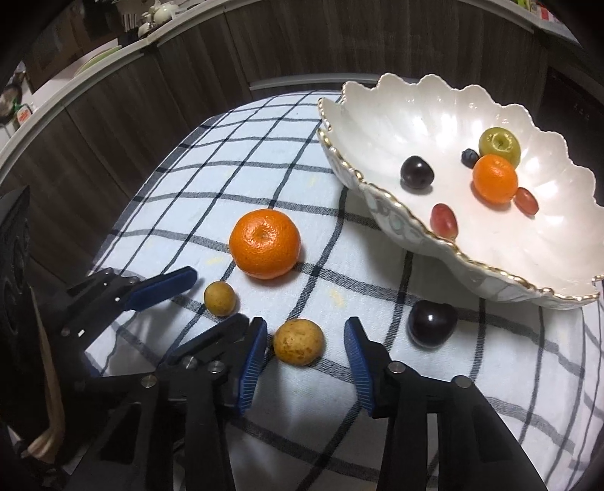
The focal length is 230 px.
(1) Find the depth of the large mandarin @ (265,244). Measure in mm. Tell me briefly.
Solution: Roughly 137 millimetres from the viewpoint.
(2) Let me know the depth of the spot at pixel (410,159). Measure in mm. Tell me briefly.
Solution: Somewhere near 160 millimetres.
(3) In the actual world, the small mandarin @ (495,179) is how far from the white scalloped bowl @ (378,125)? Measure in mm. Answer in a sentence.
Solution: That's roughly 129 millimetres.
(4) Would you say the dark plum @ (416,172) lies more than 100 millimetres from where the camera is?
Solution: Yes.
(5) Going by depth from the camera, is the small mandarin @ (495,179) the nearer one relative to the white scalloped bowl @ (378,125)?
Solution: Yes.
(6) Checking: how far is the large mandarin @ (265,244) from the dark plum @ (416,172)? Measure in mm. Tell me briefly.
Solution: Roughly 127 millimetres.
